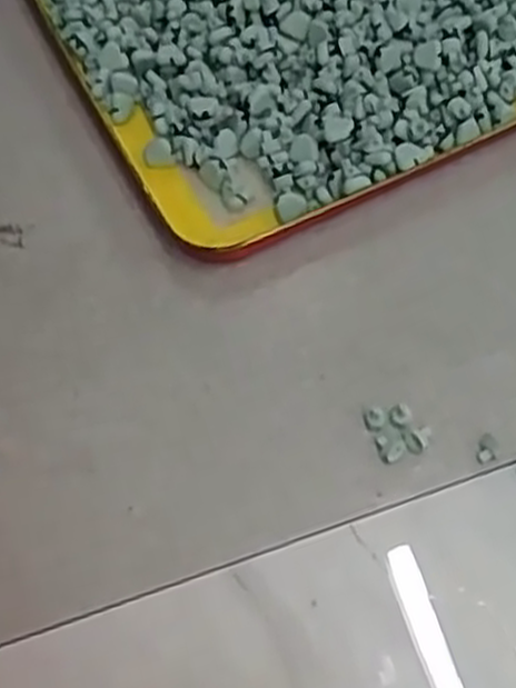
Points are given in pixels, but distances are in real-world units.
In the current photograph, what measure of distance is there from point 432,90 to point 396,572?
19.1 centimetres

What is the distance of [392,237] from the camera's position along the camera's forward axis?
0.336 metres

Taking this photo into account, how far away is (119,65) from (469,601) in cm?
25.1

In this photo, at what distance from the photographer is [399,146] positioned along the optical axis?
1.081ft

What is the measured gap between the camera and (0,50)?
0.411m

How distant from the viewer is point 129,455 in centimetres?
30.6

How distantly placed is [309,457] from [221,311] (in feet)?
0.218

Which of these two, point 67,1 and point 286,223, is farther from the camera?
point 67,1

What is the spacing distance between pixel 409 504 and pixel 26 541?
12.4 centimetres

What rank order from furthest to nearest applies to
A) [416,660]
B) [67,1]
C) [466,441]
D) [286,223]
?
1. [67,1]
2. [286,223]
3. [466,441]
4. [416,660]

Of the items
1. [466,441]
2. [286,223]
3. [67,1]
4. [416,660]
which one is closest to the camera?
[416,660]

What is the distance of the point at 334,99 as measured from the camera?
0.351 metres

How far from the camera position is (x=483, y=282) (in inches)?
12.64

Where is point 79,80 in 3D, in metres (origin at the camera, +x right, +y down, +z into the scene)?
(-0.074, -0.110, 0.371)

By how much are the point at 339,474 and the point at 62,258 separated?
0.137 m

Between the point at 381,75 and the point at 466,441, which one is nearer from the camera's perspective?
the point at 466,441

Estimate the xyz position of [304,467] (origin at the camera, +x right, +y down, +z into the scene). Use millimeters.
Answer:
(16, 41, 296)

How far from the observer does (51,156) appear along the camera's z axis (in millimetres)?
367

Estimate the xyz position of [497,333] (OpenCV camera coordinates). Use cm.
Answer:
(8.7, -0.3, 31.2)

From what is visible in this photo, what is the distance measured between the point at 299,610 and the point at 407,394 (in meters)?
0.079

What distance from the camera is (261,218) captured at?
332 mm

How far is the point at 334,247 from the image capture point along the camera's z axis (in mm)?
336
